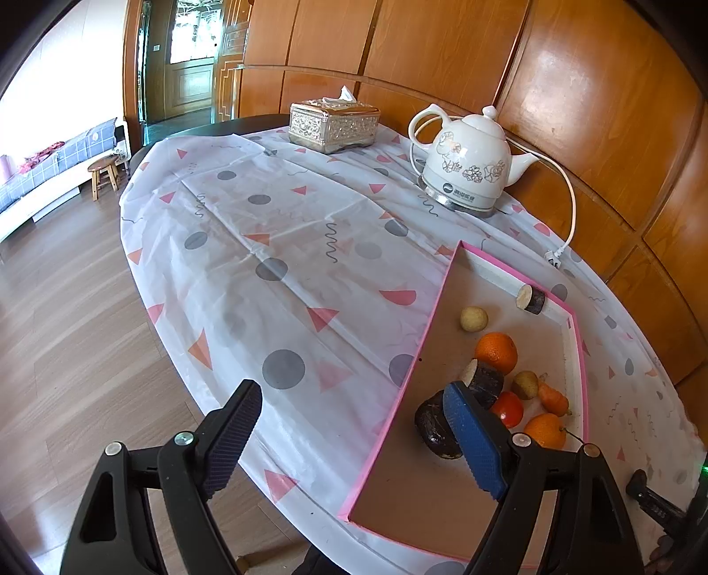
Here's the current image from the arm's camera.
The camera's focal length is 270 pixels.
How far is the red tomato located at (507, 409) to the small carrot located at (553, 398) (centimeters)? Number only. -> 7.3
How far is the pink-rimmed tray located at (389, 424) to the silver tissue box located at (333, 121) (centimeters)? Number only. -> 51.0
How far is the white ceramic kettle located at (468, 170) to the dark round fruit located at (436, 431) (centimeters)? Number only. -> 38.9
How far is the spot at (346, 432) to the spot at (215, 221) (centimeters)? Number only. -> 26.6
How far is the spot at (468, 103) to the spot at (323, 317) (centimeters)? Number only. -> 55.9
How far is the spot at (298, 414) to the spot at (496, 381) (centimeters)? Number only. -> 14.1
